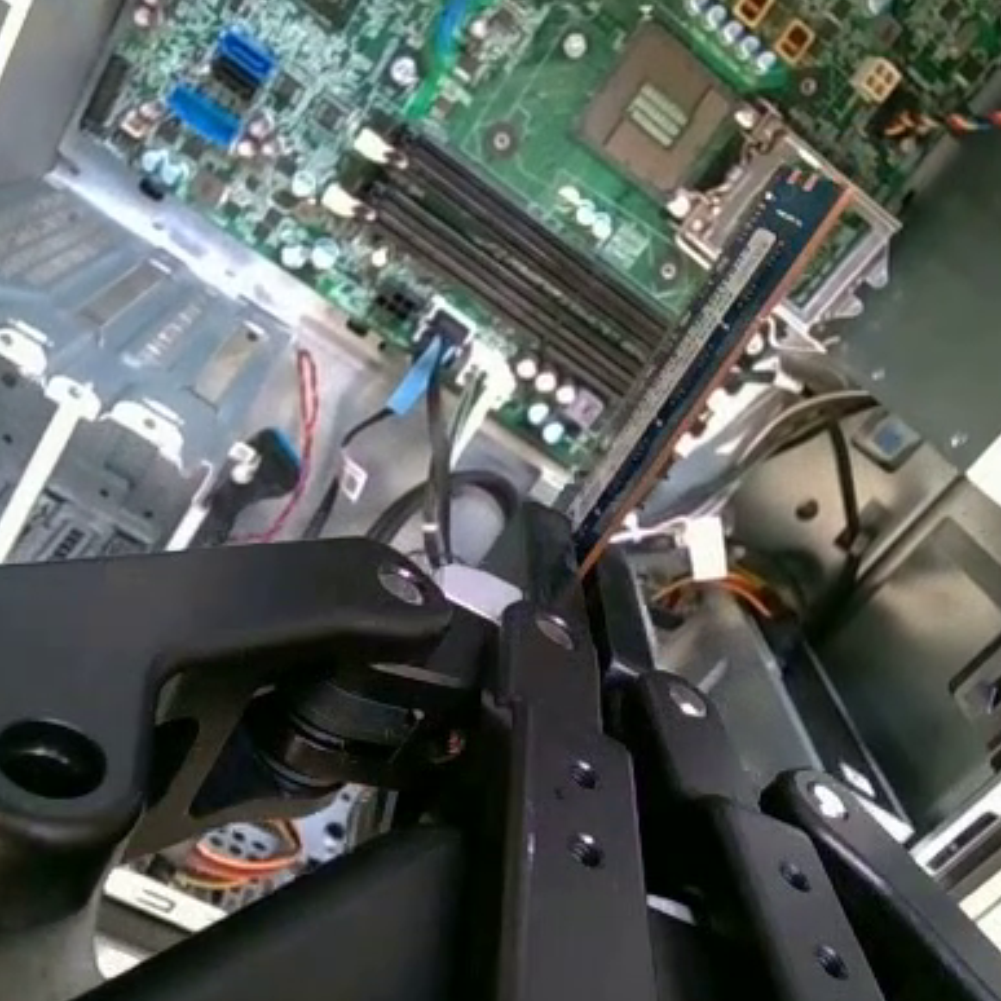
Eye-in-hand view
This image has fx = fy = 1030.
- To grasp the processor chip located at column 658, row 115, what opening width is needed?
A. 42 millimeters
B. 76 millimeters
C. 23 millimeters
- A. 42 millimeters
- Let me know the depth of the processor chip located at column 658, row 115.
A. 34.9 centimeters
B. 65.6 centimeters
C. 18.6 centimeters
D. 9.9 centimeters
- A. 34.9 centimeters
